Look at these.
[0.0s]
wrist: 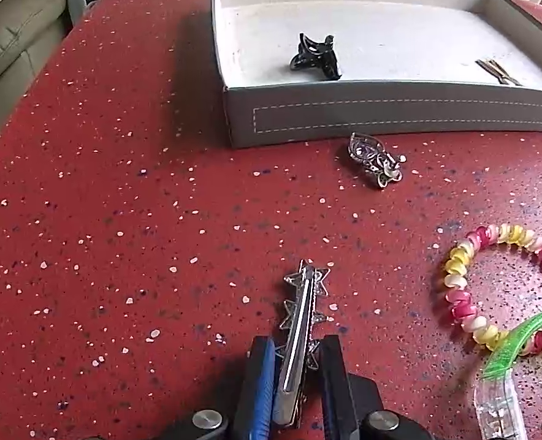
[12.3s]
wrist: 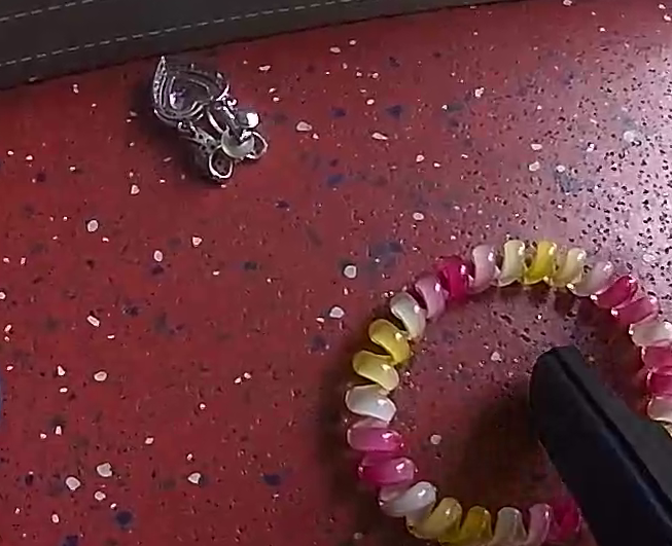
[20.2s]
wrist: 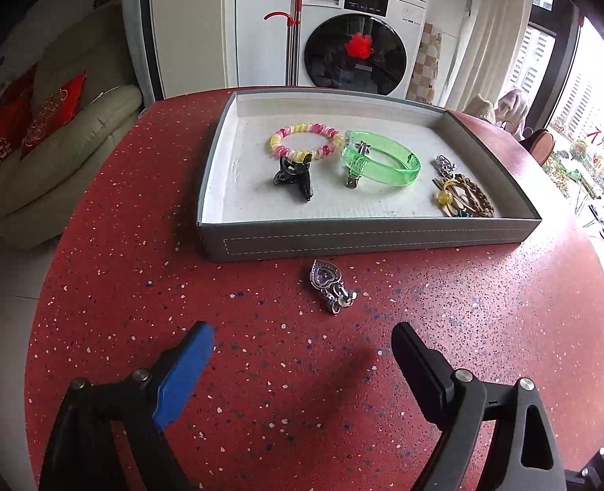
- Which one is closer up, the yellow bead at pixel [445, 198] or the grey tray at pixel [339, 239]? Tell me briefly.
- The grey tray is in front.
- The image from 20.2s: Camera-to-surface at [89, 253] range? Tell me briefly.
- Somewhere near 15.0 centimetres.
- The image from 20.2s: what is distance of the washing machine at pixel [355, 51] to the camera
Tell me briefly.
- I'd estimate 87.0 centimetres.
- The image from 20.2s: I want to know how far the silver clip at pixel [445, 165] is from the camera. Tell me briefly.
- Around 21.9 centimetres.
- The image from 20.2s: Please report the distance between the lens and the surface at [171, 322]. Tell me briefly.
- I'd say 12.5 centimetres.
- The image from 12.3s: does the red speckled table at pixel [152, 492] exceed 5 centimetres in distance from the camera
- Yes
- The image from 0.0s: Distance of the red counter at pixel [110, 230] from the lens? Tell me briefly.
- It's roughly 16.7 centimetres from the lens.
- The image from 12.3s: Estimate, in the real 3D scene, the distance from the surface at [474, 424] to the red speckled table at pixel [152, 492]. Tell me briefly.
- approx 6.2 centimetres
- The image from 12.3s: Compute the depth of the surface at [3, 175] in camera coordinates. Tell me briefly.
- Close to 13.1 centimetres.
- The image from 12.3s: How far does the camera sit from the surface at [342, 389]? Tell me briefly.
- Estimated at 12.2 centimetres.
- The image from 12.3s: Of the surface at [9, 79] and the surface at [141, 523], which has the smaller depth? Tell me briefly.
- The nearer one is the surface at [141, 523].
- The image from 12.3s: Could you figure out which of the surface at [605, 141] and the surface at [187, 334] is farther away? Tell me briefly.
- The surface at [605, 141] is further.
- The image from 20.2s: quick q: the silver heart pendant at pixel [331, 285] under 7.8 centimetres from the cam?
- No
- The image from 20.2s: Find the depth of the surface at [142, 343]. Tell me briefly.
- I'd say 11.6 centimetres.
